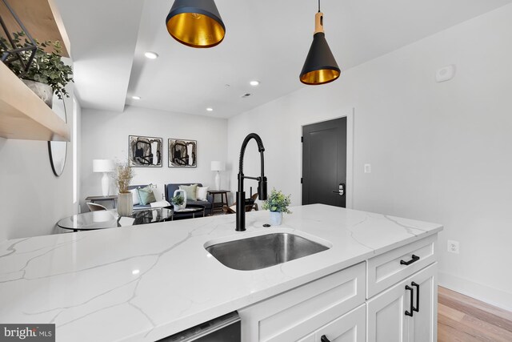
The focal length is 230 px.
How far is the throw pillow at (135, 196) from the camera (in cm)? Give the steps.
Edge pixels: (133, 188), (137, 204)
Actual size ≈ 33.7 cm
Apparent size = √((137 − 133)² + (204 − 188)²) = 16 px
Distance from the camera = focal length × actual size / apparent size = 230 × 33.7 / 16 = 484.4 cm
